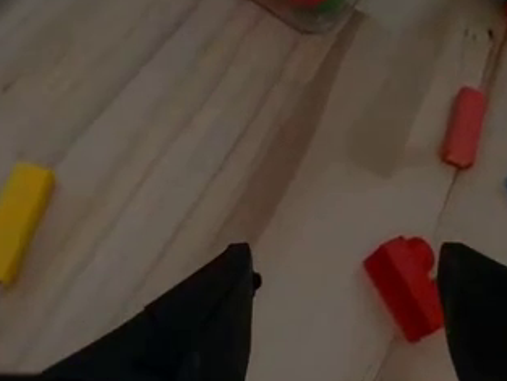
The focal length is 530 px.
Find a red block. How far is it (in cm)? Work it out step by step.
Location: (407, 282)
Endpoints: (388, 241), (438, 329)
Size in pixels = sqrt((438 - 388)**2 + (329 - 241)**2) = 101 px
Real size ~ 6.2 cm
Depth = focal length * real size / size in pixels = 530 * 6.2 / 101 = 32.5 cm
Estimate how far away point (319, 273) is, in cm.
36.0
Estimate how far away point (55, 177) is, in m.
0.350
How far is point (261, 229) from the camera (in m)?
0.365
